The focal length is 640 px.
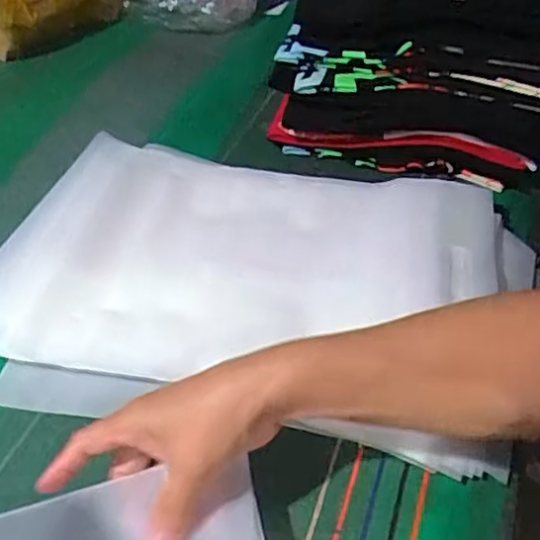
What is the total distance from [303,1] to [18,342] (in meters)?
0.429

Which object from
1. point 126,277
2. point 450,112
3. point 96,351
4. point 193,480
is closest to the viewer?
point 193,480

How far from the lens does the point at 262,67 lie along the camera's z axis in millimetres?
1031

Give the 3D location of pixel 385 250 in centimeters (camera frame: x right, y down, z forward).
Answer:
(10.0, -1.7, 54.8)

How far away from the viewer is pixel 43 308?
0.520m

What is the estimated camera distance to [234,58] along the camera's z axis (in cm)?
100.5

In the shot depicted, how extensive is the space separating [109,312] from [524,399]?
1.062 feet

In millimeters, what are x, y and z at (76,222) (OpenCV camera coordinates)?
(-178, -44, 595)

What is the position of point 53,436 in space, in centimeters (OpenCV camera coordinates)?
(-15.6, 12.1, 47.0)

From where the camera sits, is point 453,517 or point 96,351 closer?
point 453,517

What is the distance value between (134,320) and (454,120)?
0.359 metres

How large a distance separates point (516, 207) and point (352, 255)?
223 millimetres

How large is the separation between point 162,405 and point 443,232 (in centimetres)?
29.3

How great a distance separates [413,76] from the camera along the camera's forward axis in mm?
602

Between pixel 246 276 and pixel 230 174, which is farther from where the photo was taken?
pixel 230 174

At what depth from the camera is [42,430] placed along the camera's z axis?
472mm

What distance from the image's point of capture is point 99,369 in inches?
19.28

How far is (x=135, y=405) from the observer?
1.265 ft

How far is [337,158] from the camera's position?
69.1 centimetres

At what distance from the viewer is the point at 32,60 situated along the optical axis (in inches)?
35.70

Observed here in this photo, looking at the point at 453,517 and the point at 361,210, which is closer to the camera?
the point at 453,517

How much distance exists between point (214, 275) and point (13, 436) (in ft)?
0.659

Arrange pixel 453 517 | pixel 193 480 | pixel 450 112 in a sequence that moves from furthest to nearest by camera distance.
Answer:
pixel 450 112, pixel 453 517, pixel 193 480
